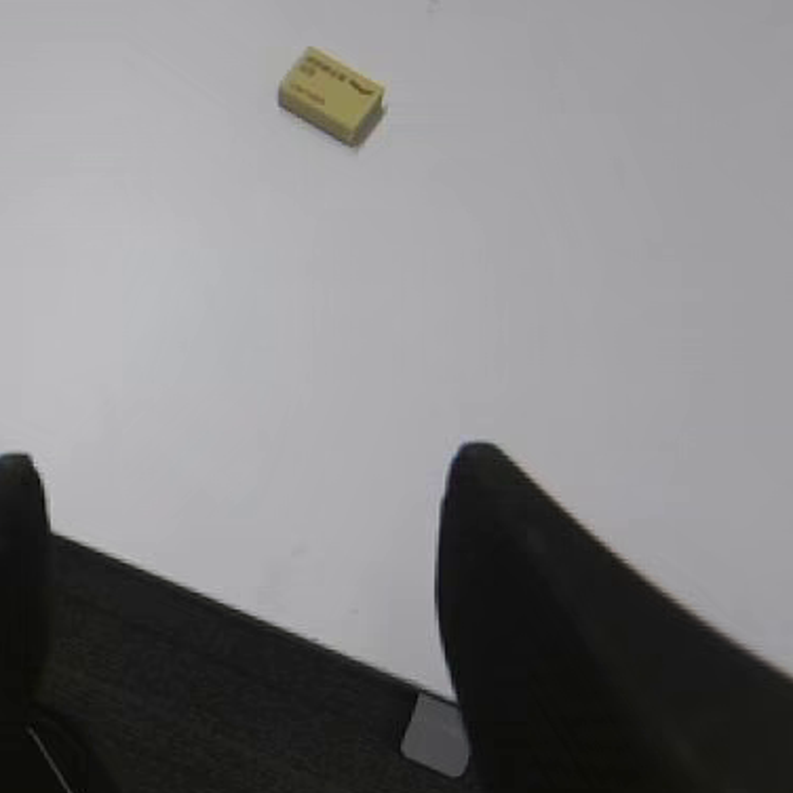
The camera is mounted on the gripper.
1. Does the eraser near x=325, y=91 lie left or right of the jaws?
right
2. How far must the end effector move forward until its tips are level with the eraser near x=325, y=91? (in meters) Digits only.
0.259
